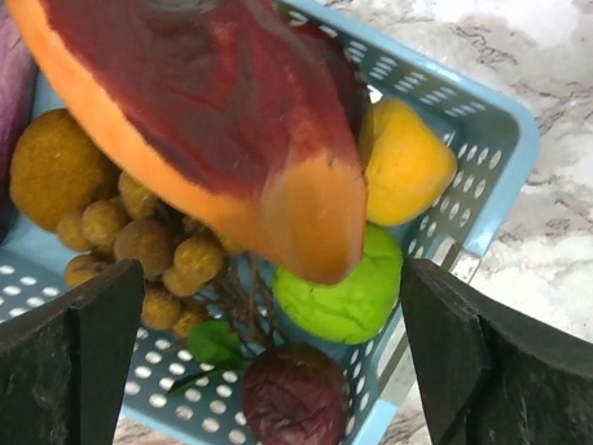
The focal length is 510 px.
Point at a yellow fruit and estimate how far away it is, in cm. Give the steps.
Location: (403, 164)
Edge pixels: (404, 102), (414, 220)
Span in the image = √((414 - 404)² + (220 - 102)²) = 118 px
Actual span ≈ 6.0 cm
Distance = focal length · actual span / span in the image = 510 · 6.0 / 118 = 25.9 cm
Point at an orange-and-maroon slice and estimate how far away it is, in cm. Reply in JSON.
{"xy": [189, 100], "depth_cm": 17.5}
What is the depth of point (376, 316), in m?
0.25
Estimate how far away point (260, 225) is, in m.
0.15
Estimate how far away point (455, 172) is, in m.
0.26
